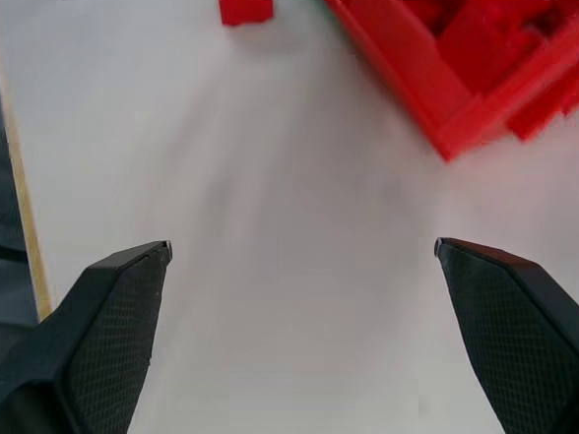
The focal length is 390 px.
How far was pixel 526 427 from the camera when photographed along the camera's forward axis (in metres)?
0.07

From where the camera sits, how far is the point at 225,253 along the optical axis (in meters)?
0.18

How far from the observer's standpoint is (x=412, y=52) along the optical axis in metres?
0.18

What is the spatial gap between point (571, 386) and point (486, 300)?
0.076 feet

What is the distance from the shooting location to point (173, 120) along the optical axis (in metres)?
0.22

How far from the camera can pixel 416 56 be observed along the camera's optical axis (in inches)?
7.13

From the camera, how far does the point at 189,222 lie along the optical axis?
190mm

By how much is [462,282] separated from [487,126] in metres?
0.10

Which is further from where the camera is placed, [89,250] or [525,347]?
[89,250]

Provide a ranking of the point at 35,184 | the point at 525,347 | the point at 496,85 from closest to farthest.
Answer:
the point at 525,347 < the point at 496,85 < the point at 35,184

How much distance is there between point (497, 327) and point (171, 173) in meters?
0.17

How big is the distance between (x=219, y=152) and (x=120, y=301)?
5.80 inches

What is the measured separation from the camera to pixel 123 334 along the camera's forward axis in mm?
72

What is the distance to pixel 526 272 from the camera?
0.07m

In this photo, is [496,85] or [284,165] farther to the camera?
[284,165]

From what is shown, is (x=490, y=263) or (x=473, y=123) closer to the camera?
(x=490, y=263)

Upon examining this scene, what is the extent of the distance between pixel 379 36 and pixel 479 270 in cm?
14.8

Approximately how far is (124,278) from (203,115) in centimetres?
16.4

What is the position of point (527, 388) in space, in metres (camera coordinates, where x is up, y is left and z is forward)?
(-0.029, -0.041, 0.066)

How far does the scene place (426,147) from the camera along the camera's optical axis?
0.681ft

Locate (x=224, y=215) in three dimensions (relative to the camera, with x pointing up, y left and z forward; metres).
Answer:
(0.001, 0.032, 0.192)

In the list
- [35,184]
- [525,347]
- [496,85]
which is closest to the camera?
[525,347]

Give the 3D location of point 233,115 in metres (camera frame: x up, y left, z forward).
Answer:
(0.057, 0.032, 0.221)
